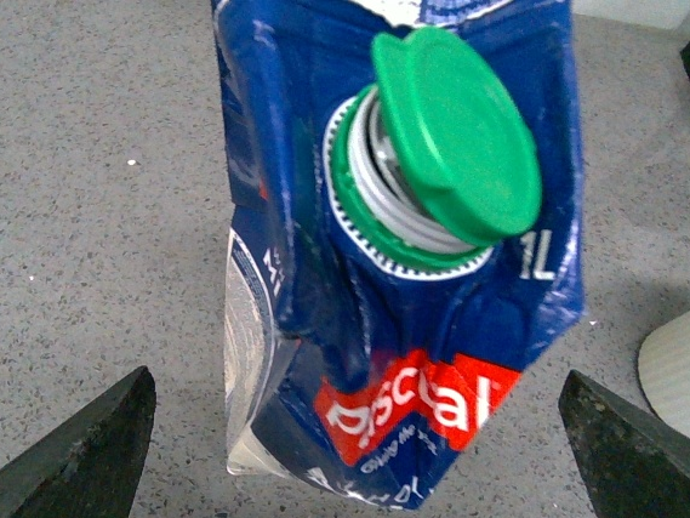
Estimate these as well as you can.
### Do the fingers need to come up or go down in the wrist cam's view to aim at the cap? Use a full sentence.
To point right at the cap, the image-frame shift for the gripper is up.

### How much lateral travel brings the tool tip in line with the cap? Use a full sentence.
The left/right gap between the gripper fingers and the cap measures 8 millimetres to the right.

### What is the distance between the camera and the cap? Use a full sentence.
Relative to the camera, the cap sits at a depth of 59 millimetres.

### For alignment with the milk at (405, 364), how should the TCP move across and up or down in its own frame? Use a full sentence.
Lining the jaws up with the milk requires a translation of 7 millimetres to the right and 12 millimetres up.

